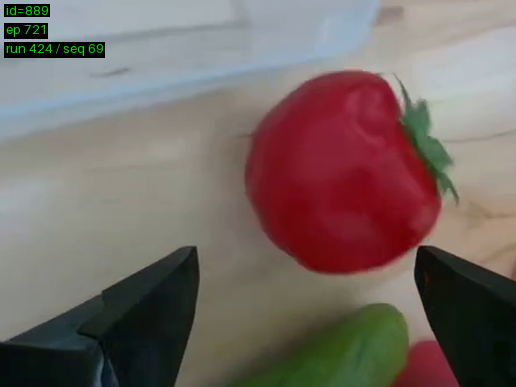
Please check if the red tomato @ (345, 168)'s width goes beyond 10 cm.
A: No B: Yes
A
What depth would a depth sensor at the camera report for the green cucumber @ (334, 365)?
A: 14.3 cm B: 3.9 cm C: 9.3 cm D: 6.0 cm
A
